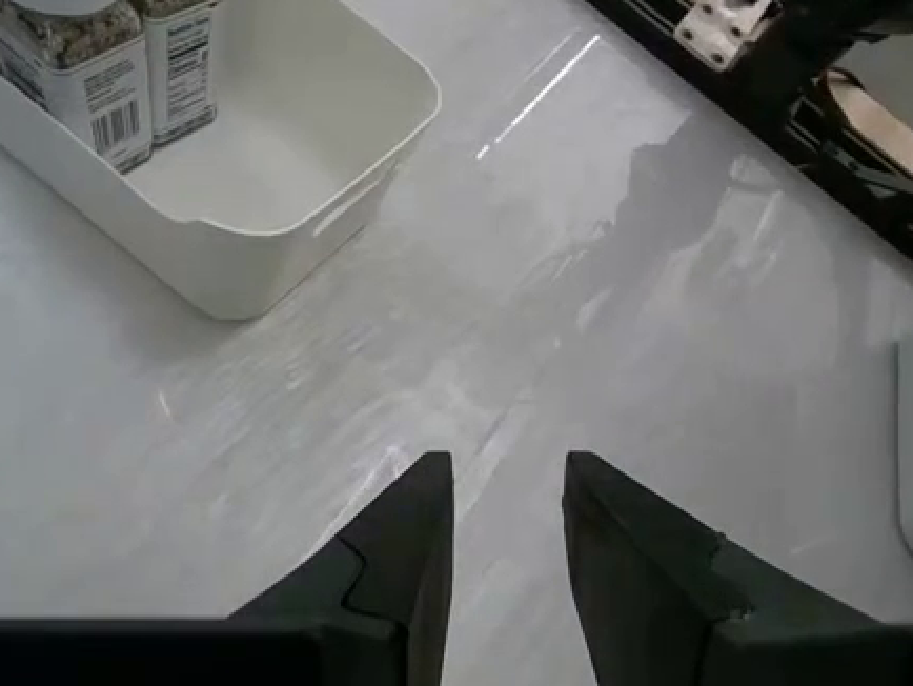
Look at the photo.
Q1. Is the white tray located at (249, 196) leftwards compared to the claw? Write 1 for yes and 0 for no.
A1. 1

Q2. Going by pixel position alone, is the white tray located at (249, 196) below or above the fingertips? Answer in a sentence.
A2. The white tray located at (249, 196) appears above the fingertips in the photo.

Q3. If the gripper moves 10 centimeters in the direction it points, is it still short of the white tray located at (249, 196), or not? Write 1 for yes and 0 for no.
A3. 1

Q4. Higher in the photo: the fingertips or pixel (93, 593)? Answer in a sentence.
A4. The fingertips are higher in the photo.

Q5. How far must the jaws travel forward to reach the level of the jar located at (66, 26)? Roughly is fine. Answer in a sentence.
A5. The gripper's remaining advance to be level with the jar located at (66, 26) is 17 centimeters.

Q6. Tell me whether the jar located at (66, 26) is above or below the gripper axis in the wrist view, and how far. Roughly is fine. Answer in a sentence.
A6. Measured in the wrist cam image, the jar located at (66, 26)'s vertical distance from the end effector's aim line is 9 centimeters up.

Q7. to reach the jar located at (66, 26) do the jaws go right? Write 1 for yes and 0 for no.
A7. 0

